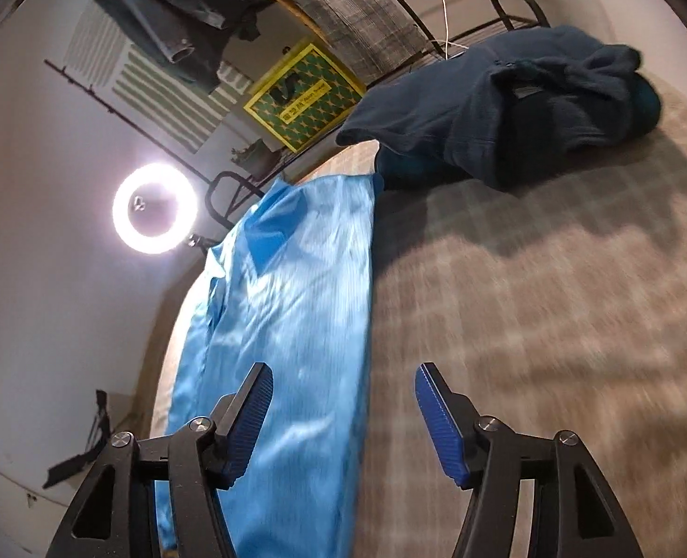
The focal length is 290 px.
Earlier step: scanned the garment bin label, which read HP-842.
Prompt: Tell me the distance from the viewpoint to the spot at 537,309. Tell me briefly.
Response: Approximately 6.1 inches.

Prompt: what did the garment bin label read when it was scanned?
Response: The garment bin label read HP-842.

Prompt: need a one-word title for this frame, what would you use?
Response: Laundry

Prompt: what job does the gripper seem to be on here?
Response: It seems to be handling or folding clothes laid out on a bed-like surface.

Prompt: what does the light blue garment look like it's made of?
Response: It looks like a shiny, satin-like fabric.

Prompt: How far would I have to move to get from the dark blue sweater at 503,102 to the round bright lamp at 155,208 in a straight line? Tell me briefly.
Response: roughly 33.7 inches

